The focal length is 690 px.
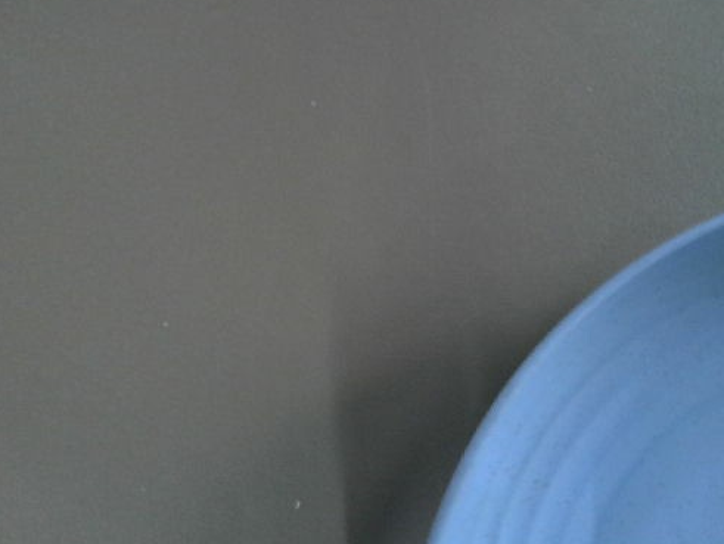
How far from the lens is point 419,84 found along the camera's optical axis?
0.18 m

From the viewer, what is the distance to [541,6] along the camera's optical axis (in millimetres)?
178

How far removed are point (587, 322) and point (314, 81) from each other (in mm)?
90

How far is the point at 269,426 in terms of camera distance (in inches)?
6.81

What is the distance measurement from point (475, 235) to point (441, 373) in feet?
0.12

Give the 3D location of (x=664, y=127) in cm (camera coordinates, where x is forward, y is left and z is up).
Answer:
(17.8, -8.1, 3.9)

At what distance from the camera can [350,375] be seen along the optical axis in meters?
0.17

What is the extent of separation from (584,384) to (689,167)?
6.6 cm

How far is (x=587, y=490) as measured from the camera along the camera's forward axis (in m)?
0.17

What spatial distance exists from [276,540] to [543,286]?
0.303 feet

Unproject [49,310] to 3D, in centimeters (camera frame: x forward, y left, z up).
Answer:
(17.2, 7.6, -0.9)

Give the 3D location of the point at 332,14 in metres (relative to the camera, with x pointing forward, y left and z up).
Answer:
(0.176, 0.008, 0.067)

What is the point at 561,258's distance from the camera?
17.7 cm

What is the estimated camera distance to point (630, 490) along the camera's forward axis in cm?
17.1

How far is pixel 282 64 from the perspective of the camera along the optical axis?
0.574 feet

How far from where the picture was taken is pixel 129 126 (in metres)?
0.17

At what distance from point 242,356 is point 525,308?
0.07 m

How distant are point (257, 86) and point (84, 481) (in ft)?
0.35
